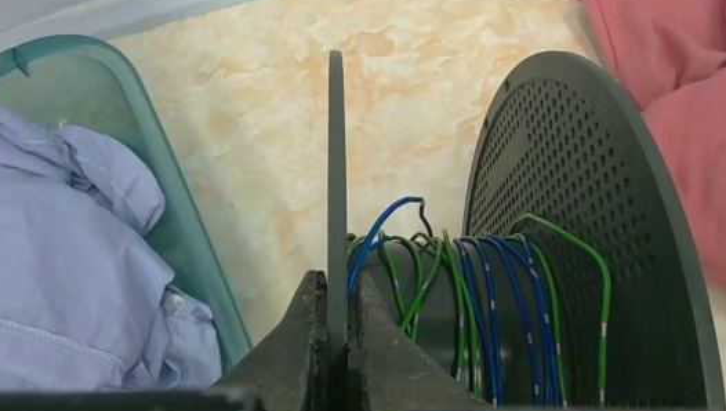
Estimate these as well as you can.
Prompt: The dark grey perforated plastic spool @ [591, 224] — depth? Round it.
Response: 15 cm

Prompt: Give me the range from the camera to the surface at [443, 149]. Round it.
Response: 44 cm

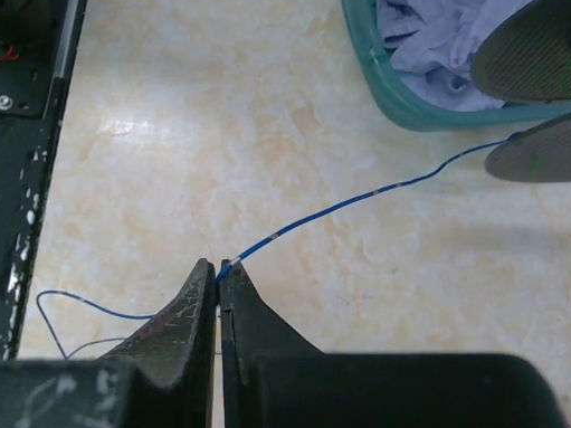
Prompt: The surface at [464, 117] — depth? Round it.
Response: 44 cm

Prompt: Give me the range from the camera to the surface at [253, 149]. Round it.
Response: 49 cm

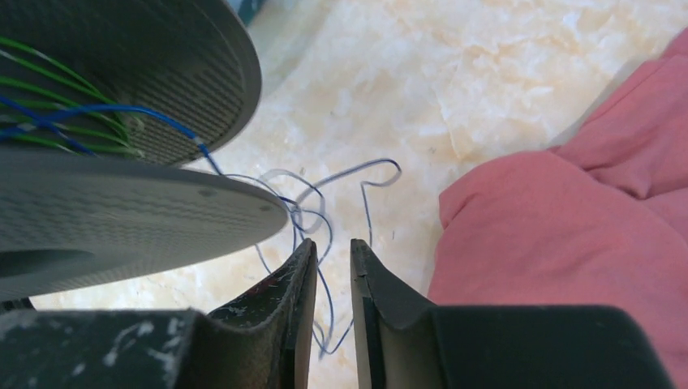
Prompt: The surface at [227, 17] — depth? Round it.
Response: 11 cm

Prompt: Give me the range from the camera to the surface at [338, 288]. Round it.
Response: 32 cm

